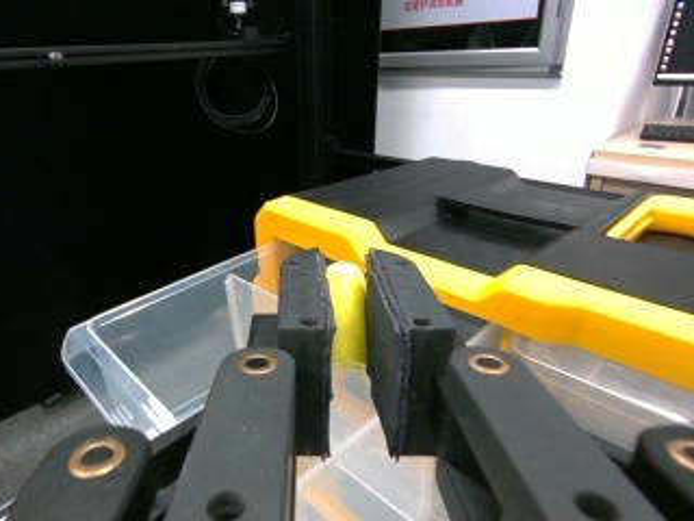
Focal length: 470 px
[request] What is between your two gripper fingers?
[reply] A yellow, rounded-top object
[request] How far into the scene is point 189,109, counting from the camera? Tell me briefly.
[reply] The camera depth at point 189,109 is 125.6 cm.
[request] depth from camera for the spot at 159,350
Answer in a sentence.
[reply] From where the picture was taken, the spot at 159,350 is about 19.9 cm away.
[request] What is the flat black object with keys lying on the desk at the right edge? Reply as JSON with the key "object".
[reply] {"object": "keyboard"}
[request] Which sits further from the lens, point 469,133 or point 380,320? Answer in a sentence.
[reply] Between point 380,320 and point 469,133, the one lying at greater depth is point 469,133.
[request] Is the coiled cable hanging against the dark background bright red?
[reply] No, the coiled cable is dark, not bright red.
